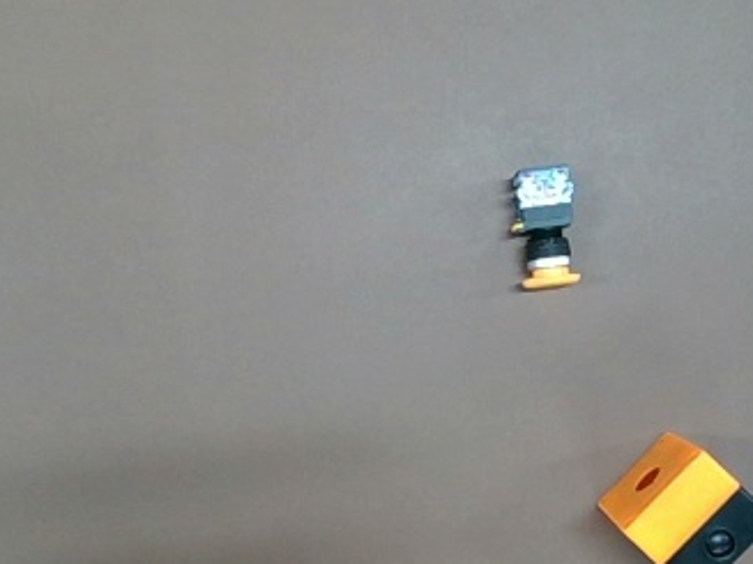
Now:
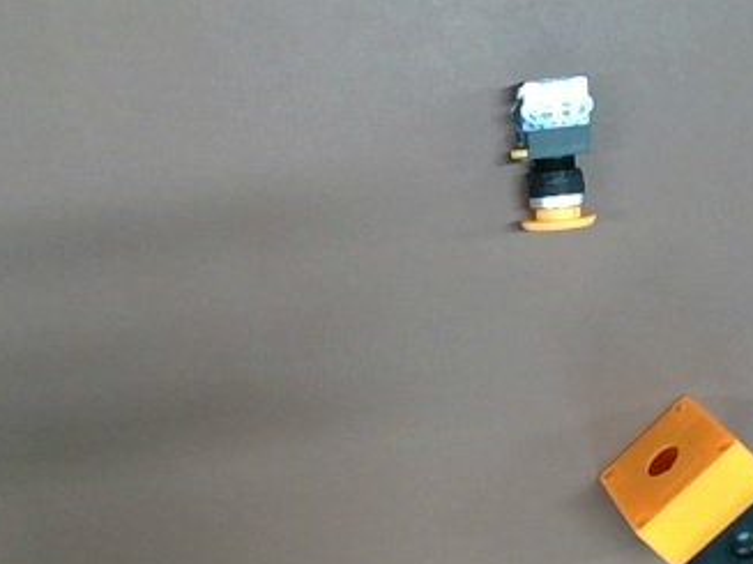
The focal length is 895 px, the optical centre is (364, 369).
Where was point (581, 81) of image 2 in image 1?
[563, 170]
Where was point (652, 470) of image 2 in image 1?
[639, 487]
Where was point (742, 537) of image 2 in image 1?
[716, 538]
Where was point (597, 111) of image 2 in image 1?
[579, 195]
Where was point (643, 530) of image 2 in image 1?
[629, 530]
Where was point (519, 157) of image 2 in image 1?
[517, 230]
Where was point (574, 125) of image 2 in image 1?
[559, 203]
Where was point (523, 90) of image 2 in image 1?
[519, 178]
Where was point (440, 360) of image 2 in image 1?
[459, 397]
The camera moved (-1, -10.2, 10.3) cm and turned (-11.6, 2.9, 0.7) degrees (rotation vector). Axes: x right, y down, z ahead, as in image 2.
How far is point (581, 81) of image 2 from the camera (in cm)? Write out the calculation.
Same point in image 1: (563, 170)
Lens distortion: small
Corrected for the turn = (563, 170) rotated by (11.6, -2.9, -0.7) degrees = (524, -31)
Shift in y = -31 - 81 = -112 px
Pixels from centre = -31 - 369 = -400 px
Depth = (focal length * move down - pixels from centre * move ahead) / shift = (895 * (-10.2) - (-400) * 10.3) / (-112) = (-9129 - (-4120)) / (-112) = -5009 / (-112) = 44.7 cm
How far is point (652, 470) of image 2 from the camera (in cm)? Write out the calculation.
Same point in image 1: (639, 487)
Lens distortion: small
Corrected for the turn = (639, 487) rotated by (11.6, -2.9, -0.7) degrees = (589, 302)
Shift in y = 302 - 470 = -168 px
Pixels from centre = 302 - 369 = -67 px
Depth = (focal length * move down - pixels from centre * move ahead) / shift = (895 * (-10.2) - (-67) * 10.3) / (-168) = (-9129 - (-690.1)) / (-168) = -8438.9 / (-168) = 50.2 cm
